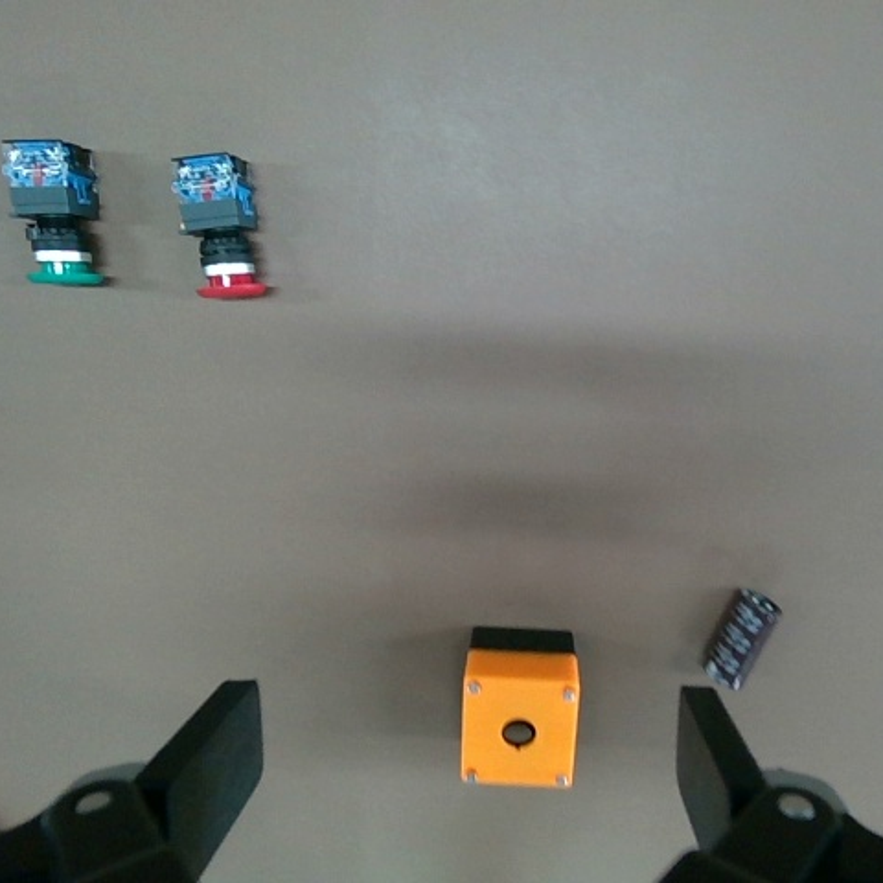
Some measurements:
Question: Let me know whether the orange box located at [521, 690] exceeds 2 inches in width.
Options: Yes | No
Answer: Yes

